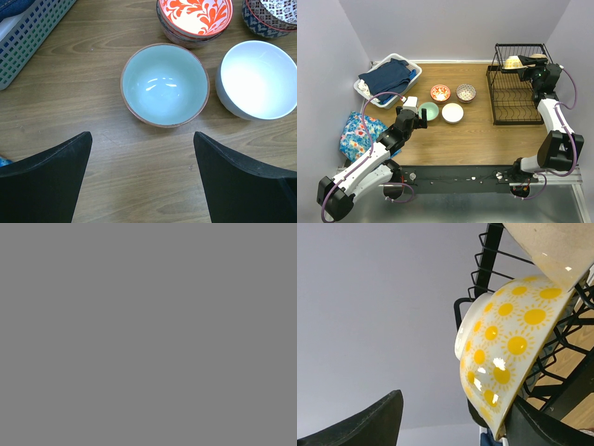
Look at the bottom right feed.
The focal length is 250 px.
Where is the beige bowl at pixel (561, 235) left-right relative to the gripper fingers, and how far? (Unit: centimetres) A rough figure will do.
Right by 3 cm.
